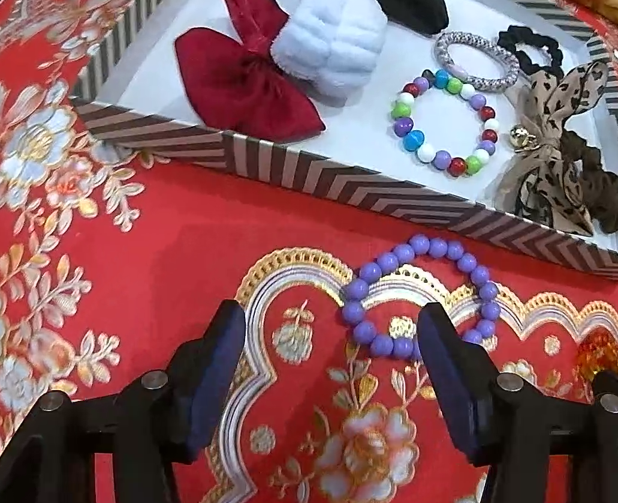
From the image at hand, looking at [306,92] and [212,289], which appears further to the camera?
[306,92]

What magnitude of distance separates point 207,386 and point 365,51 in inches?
5.85

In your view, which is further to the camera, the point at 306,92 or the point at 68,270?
the point at 306,92

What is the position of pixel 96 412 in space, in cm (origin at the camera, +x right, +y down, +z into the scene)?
(-5.2, 4.0, 7.3)

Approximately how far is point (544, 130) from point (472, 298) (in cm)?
11.3

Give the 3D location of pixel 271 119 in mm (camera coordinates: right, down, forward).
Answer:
(-18, -60, 161)

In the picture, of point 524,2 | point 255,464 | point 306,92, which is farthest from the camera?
point 524,2

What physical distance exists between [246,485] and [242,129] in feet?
0.506

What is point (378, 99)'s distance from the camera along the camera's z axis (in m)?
0.186

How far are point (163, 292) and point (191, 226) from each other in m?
0.031

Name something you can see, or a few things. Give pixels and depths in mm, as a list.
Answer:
- red tablecloth (190, 226): 158 mm

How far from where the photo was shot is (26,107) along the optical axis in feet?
0.531

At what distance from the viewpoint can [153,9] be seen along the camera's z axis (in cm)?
16.4

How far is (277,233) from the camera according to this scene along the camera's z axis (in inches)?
6.37

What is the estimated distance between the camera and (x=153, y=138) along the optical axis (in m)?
0.144

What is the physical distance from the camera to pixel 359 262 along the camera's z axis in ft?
0.534

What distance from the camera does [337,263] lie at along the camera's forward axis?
0.161 metres

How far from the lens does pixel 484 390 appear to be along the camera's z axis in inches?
2.97
